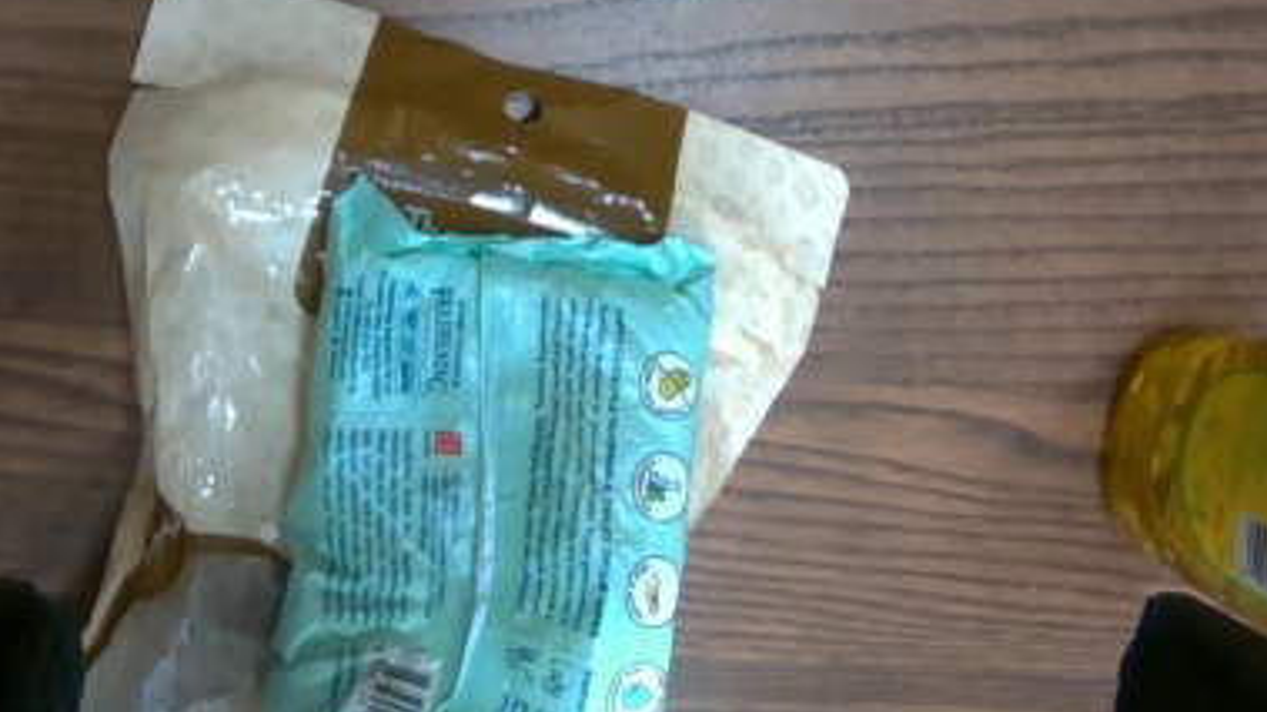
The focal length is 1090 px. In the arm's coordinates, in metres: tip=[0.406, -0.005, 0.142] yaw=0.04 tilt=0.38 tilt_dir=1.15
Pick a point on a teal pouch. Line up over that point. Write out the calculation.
Teal pouch: at (503, 396)
Going straight down, the gripper lands at: (476, 373)
Offset right in the picture ≈ 0.005 m
Offset up in the picture ≈ -0.004 m
Picture right, in the arm's axes = (cos(yaw), sin(yaw)) = (cos(0.04), sin(0.04)) = (0.999, 0.040)
Picture up, in the arm's axes = (-sin(yaw), cos(yaw)) = (-0.040, 0.999)
Move = offset right × picture right + offset up × picture up = 0.005 × (0.999, 0.040) + (-0.004) × (-0.040, 0.999) = (0.005, -0.004) m
Goal = tip + move = (0.406, -0.005) + (0.005, -0.004) = (0.411, -0.009) m
Distance to move = √(0.005² + (-0.004)²) = 0.006 m
Lined up before the move (within 0.02 m)? 0.006 < 0.02, so yes
